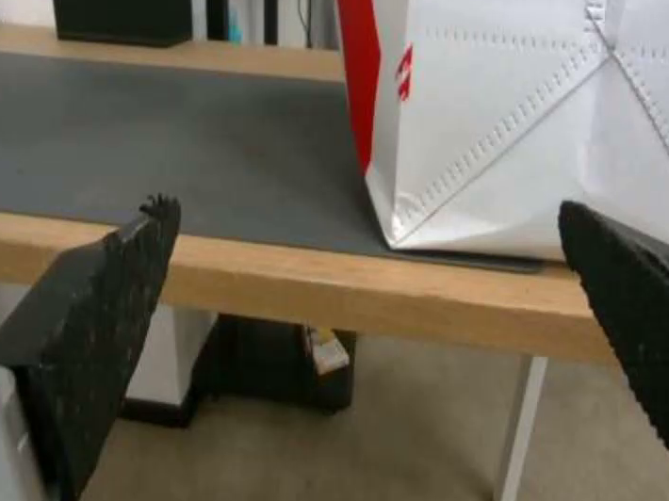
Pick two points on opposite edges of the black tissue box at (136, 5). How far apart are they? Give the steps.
True span ≈ 23.1 cm
Edges: (53, 2), (191, 8)
Span in pixels = sqrt((191 - 53)^2 + (8 - 2)^2) = 138 px
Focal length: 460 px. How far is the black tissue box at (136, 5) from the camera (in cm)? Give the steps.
Distance from the camera = focal length * true span / span in pixels = 460 * 23.1 / 138 = 77.0 cm
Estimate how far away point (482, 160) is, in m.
0.273
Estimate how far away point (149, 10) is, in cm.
77.7
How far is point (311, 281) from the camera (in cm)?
27.6
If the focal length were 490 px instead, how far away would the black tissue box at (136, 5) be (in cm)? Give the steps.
Distance from the camera = focal length * true span / span in pixels = 490 * 23.1 / 138 = 82.0 cm
